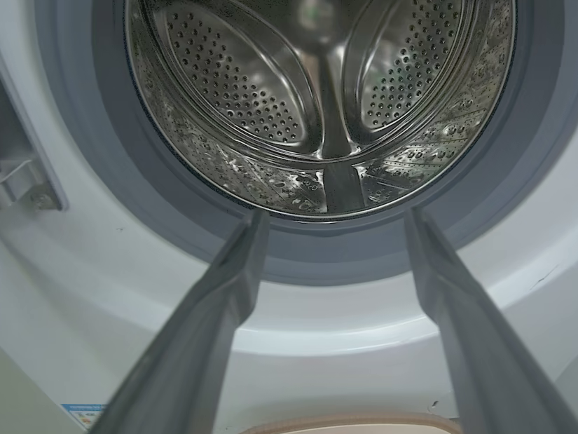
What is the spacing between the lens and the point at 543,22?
186mm

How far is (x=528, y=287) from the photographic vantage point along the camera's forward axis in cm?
28.9

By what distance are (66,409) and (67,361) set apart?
11.1cm

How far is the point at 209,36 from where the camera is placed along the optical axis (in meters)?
0.569

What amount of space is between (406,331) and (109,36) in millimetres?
343

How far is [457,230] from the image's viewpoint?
27.2 centimetres

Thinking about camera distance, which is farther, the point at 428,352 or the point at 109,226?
the point at 428,352

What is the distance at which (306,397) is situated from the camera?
412mm

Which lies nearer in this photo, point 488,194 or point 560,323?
point 488,194

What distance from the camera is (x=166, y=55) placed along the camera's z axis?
57.4 cm

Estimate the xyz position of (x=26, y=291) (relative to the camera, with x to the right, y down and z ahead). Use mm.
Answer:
(-203, 58, 302)

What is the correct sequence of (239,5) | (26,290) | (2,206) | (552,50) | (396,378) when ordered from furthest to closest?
(239,5)
(396,378)
(26,290)
(2,206)
(552,50)

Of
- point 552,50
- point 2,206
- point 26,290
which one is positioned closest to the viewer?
point 552,50

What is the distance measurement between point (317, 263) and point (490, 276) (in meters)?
0.166

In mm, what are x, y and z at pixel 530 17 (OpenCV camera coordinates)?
(158, -131, 195)

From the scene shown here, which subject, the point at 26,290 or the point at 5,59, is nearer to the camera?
the point at 5,59

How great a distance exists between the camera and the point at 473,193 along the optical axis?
0.882 ft

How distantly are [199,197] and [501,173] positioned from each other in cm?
25.7

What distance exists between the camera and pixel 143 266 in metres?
0.310

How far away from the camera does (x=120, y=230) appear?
0.285 m

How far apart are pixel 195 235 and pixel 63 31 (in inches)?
6.06

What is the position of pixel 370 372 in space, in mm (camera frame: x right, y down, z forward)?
(89, 171, 378)

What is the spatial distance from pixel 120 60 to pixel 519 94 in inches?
11.11
